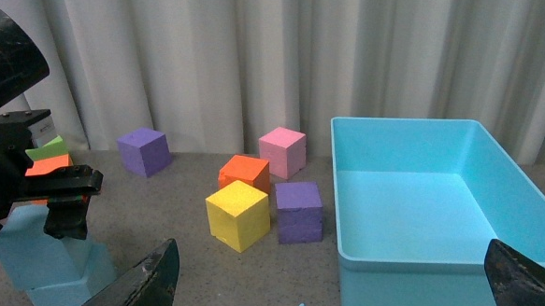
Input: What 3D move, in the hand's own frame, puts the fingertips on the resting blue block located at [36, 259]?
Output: 9.6 inches left, 6.8 inches down, 6.8 inches forward.
